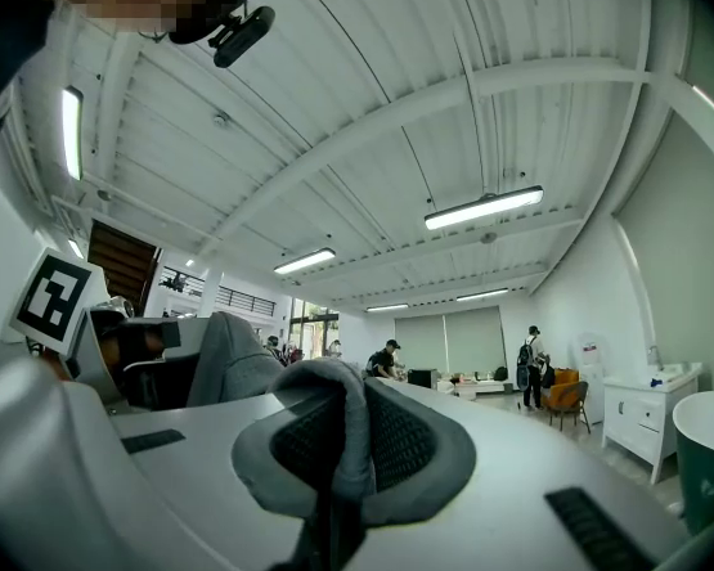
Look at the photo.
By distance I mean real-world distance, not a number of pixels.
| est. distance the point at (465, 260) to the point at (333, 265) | 2.47 m |
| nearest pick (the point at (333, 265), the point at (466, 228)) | the point at (466, 228) |
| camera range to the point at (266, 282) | 4.05 m |
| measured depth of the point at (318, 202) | 2.13 m |
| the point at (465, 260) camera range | 3.31 m |
